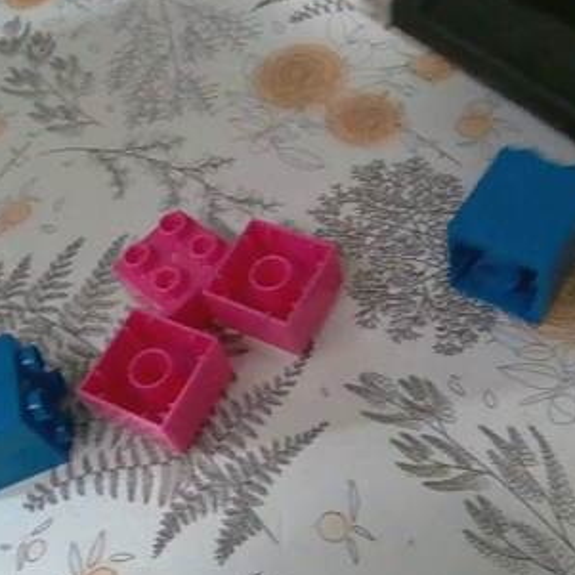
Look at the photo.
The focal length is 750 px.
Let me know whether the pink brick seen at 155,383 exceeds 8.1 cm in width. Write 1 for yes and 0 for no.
0
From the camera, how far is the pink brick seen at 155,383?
The depth is 0.225 m.
